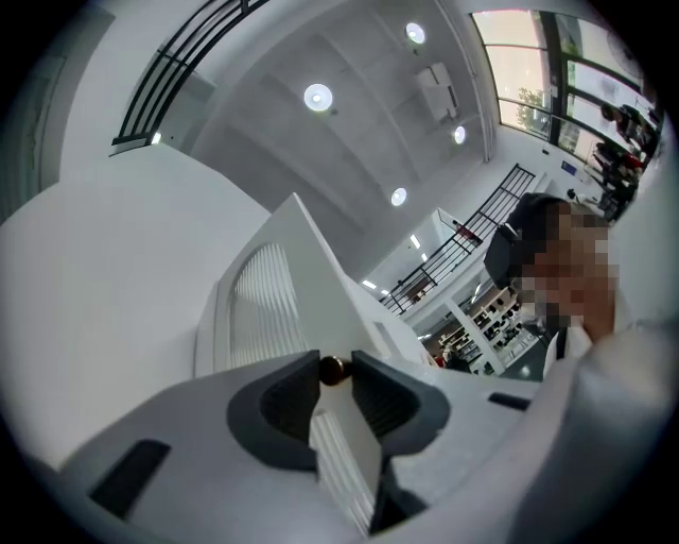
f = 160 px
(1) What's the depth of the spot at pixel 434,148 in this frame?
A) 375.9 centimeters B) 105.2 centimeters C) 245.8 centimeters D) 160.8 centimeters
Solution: A
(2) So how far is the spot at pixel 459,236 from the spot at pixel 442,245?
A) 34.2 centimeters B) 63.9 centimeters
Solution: B
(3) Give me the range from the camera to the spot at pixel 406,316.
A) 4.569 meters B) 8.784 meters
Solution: A
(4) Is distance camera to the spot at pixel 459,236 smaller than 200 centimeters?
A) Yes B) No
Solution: B
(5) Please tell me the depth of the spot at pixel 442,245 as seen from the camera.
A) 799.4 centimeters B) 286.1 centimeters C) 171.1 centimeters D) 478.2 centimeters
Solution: D
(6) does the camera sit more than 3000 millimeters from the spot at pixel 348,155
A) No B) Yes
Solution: B
